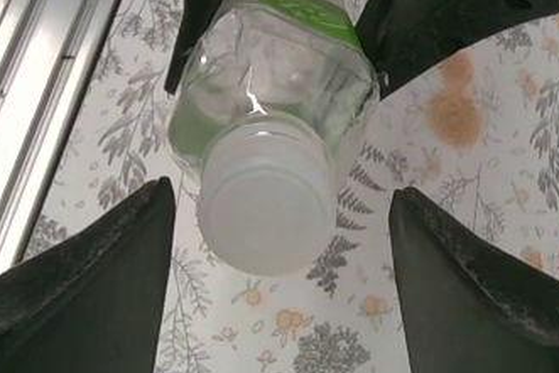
Operator: Please work out how wide the white cap is. Report lengths in meters. Number only.
Robot: 0.031
Operator: What's the range from the camera to the bottle? Report lengths in meters. Number only.
Robot: 0.178
